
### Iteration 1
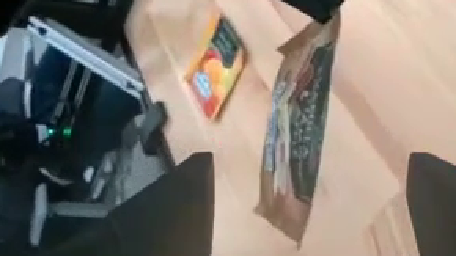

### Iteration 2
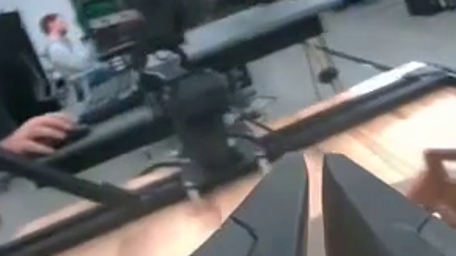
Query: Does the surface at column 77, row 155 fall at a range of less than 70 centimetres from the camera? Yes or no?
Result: No.
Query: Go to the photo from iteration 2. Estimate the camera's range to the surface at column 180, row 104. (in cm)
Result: 69.7
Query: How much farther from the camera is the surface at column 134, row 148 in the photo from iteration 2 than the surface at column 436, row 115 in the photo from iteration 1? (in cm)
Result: 80.7
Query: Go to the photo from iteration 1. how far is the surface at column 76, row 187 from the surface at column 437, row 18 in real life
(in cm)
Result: 162.4
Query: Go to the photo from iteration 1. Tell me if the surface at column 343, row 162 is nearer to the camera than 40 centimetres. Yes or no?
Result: Yes.
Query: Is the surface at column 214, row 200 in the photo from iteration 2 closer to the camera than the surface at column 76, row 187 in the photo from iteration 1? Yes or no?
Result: Yes.
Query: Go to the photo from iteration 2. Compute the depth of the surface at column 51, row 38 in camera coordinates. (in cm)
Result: 540.9
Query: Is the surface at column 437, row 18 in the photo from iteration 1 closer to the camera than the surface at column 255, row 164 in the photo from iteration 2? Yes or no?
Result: Yes.
